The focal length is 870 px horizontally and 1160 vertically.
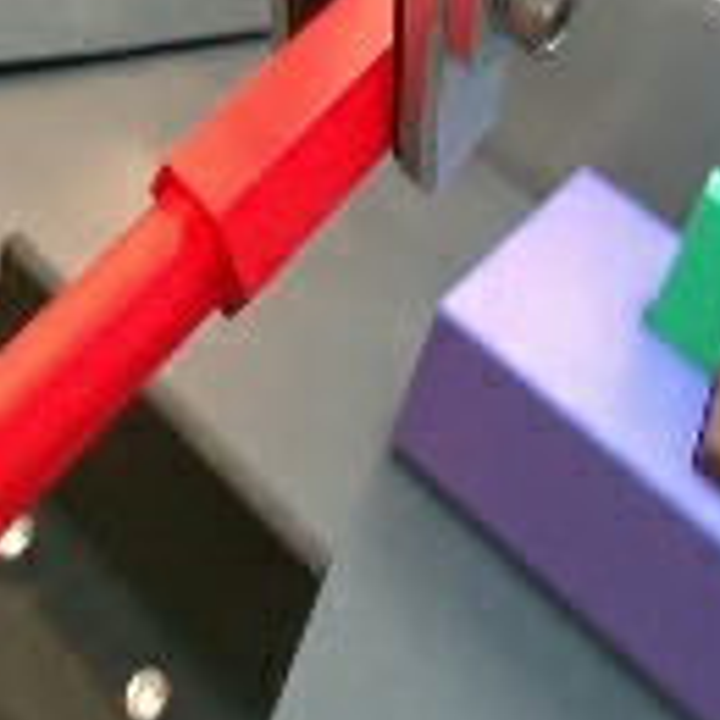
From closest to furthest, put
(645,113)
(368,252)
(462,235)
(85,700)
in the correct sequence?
(85,700) → (368,252) → (462,235) → (645,113)

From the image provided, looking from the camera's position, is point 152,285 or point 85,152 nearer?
point 152,285

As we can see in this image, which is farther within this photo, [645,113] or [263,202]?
[645,113]

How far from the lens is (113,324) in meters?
0.12

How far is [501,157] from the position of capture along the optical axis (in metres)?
0.61

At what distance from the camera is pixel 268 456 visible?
31.7 cm

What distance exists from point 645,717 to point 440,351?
11.9cm

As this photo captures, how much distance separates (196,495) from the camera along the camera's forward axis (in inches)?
9.04

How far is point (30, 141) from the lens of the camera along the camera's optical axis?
0.39 meters

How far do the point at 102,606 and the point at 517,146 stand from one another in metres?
0.44

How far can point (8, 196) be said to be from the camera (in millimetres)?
352

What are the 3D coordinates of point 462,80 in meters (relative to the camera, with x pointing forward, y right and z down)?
(0.131, 0.016, -0.032)

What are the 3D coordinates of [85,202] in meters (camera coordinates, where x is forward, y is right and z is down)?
(0.373, -0.120, -0.052)

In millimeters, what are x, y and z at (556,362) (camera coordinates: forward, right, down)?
(330, 74, 0)

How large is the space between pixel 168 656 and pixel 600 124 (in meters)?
0.45

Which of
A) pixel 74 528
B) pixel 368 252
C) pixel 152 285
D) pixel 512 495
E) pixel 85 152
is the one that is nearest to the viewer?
pixel 152 285

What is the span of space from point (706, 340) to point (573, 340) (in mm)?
70

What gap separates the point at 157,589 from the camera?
0.800ft

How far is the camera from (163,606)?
0.24 metres

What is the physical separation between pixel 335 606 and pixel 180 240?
0.579 feet

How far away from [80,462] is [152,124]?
23.2 centimetres

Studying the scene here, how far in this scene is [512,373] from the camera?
31.6cm

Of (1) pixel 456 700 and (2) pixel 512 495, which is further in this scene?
(2) pixel 512 495
